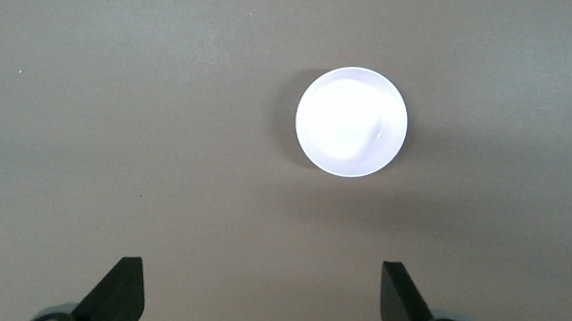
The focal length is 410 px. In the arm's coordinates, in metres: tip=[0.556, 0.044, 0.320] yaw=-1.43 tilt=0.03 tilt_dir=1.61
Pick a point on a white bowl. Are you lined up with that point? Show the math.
White bowl: pixel (351, 112)
Where the gripper would land: (288, 160)
Error right in the image ≈ 0.074 m
Error up in the image ≈ 0.057 m
Image right, in the arm's axes = (cos(yaw), sin(yaw)) = (cos(-1.43), sin(-1.43)) = (0.140, -0.990)
Image up, in the arm's axes = (-sin(yaw), cos(yaw)) = (0.990, 0.140)
Move = error right × image right + error up × image up = 0.074 × (0.140, -0.990) + 0.057 × (0.990, 0.140) = (0.067, -0.065) m
Target = tip + move = (0.556, 0.044) + (0.067, -0.065) = (0.623, -0.021) m
Length of the move = √(0.067² + (-0.065)²) = 0.093 m
Lined up (within 0.02 m)? 0.093 ≥ 0.02, so no
